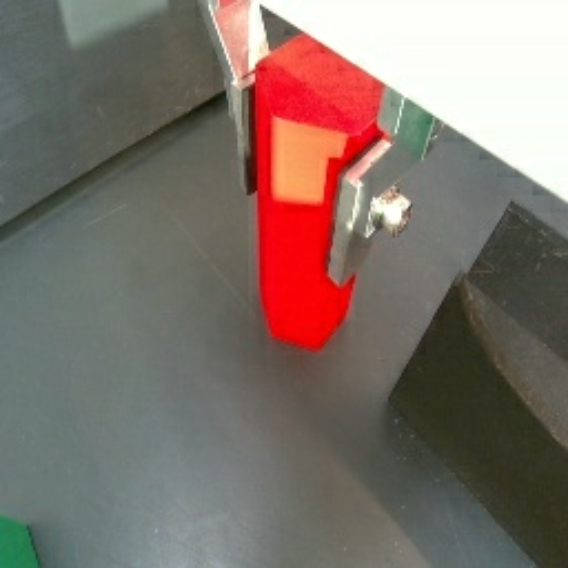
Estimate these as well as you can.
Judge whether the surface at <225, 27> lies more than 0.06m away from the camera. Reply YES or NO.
YES
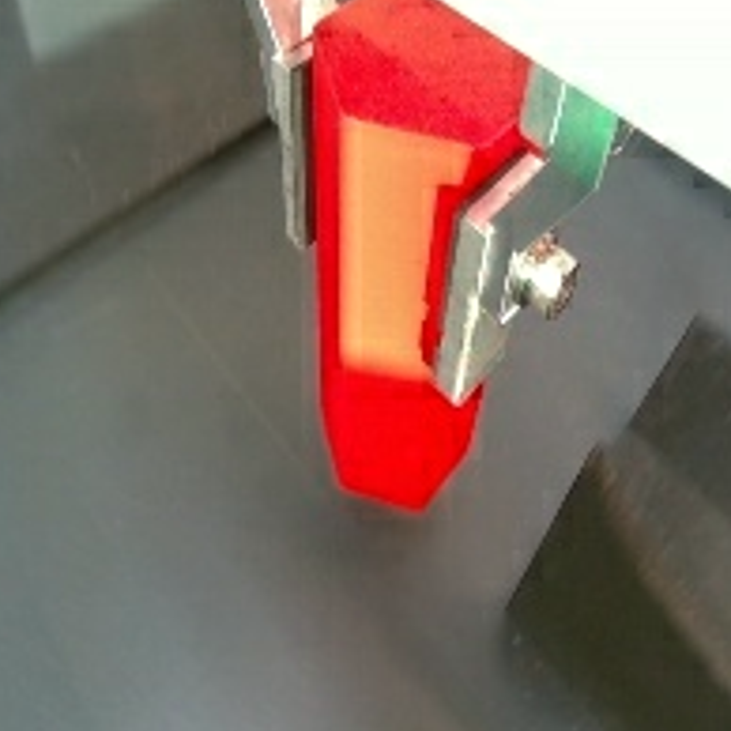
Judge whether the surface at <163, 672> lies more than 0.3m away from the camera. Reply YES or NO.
NO
